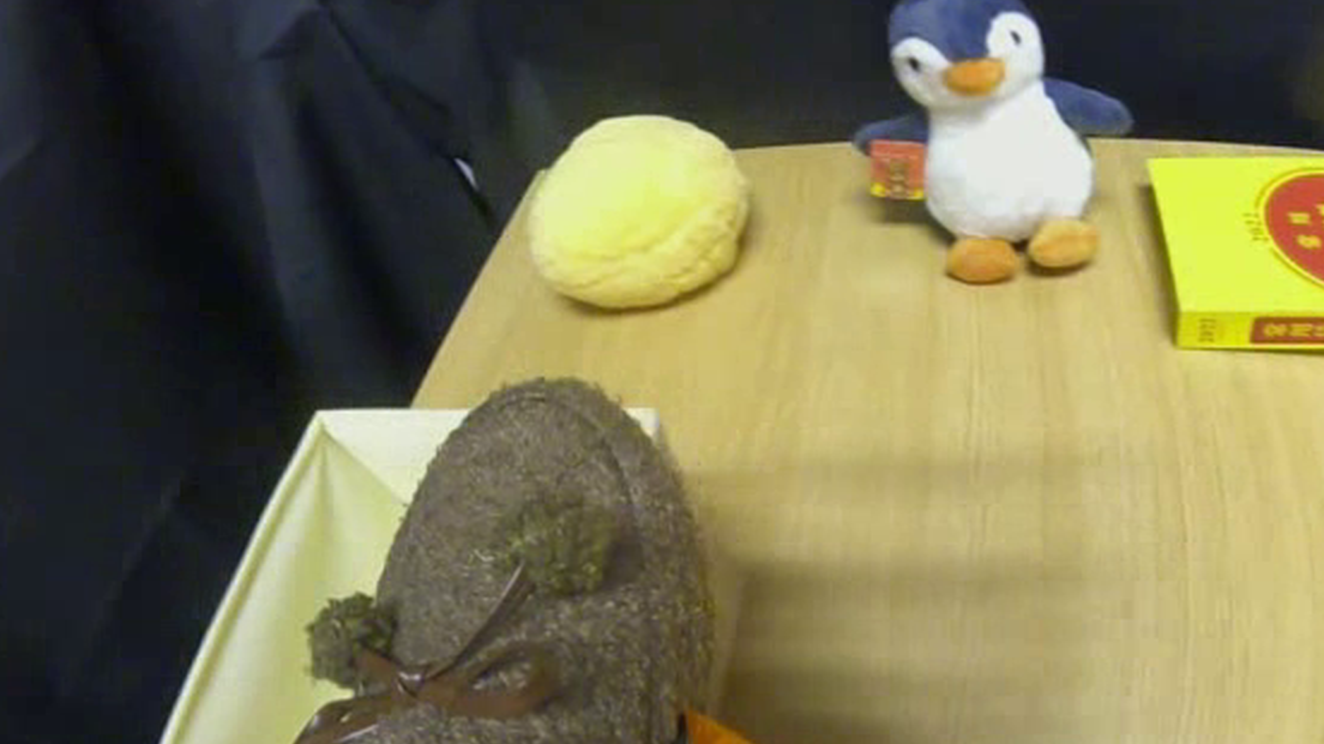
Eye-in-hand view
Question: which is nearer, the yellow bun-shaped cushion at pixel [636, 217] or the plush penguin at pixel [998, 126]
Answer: The plush penguin sits closer.

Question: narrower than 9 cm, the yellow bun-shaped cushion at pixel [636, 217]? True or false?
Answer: false

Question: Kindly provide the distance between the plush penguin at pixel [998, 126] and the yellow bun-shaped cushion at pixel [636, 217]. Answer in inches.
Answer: Looks like 10.2 in.

